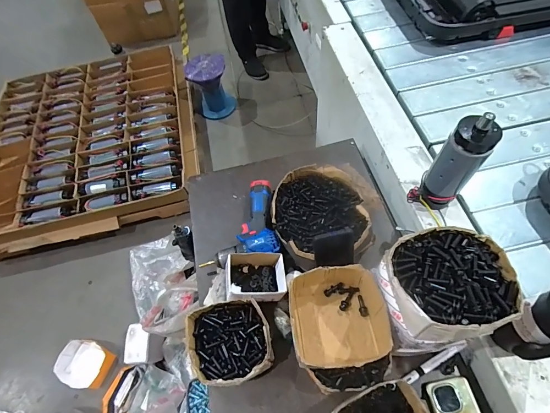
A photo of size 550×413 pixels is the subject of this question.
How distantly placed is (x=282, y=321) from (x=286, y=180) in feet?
1.06

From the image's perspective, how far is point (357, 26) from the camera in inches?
41.10

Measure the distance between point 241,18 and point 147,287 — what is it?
160.7cm

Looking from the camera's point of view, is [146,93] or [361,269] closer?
[361,269]

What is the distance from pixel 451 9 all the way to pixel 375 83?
1.159 feet

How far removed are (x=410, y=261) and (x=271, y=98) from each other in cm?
161.0

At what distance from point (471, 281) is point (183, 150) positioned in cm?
133.9

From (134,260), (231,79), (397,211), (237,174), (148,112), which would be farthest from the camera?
(231,79)

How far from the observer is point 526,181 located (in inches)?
27.31

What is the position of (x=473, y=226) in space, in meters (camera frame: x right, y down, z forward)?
(0.417, 0.041, 0.655)

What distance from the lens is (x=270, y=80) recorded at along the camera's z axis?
1.96m

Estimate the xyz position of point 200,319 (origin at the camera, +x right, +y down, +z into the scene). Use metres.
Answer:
(-0.149, 0.225, 0.624)

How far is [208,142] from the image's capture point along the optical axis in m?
1.73

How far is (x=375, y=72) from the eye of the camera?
923mm

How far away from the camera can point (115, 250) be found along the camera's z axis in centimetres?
151.4

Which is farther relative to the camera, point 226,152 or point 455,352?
point 226,152

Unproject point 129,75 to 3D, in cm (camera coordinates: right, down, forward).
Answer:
(-84.2, -75.9, 180.7)

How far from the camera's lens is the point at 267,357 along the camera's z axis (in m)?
0.56

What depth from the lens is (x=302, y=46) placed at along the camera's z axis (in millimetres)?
1560

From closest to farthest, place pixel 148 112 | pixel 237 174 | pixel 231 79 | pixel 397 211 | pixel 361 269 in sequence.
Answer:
pixel 361 269, pixel 397 211, pixel 237 174, pixel 148 112, pixel 231 79

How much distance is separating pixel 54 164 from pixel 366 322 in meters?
1.56

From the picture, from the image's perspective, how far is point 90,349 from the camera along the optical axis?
1.26 m

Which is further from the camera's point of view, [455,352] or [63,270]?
[63,270]
